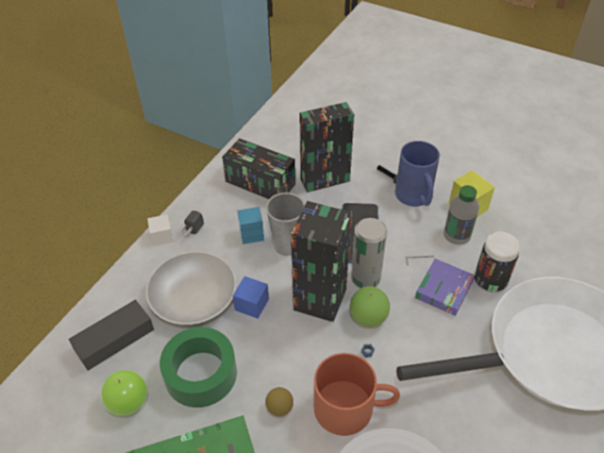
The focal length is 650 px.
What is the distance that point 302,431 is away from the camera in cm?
97.2

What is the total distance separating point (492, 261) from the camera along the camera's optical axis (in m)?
1.08

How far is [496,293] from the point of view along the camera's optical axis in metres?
1.13

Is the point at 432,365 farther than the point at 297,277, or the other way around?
the point at 297,277

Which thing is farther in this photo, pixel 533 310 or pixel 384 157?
pixel 384 157

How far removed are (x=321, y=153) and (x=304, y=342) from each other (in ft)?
1.20

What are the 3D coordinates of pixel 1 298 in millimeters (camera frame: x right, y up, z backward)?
(-978, -235, -2125)

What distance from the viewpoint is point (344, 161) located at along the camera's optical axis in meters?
1.27

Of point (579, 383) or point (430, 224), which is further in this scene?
point (430, 224)

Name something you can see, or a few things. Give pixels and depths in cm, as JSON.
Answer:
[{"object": "box", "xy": [444, 287], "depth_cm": 111.7}, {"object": "cube", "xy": [160, 230], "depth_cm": 118.7}, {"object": "can", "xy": [368, 252], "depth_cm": 106.1}, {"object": "plug", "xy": [192, 223], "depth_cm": 120.2}]

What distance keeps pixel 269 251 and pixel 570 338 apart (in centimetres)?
53.4

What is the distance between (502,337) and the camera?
1065mm

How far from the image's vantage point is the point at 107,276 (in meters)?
1.17

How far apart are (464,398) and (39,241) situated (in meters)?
1.75

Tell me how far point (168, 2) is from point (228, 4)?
0.23m

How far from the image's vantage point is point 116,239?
2.29 m

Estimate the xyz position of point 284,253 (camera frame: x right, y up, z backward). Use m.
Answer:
(-0.032, -0.049, -1.187)

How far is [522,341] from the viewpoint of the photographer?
1.07 m
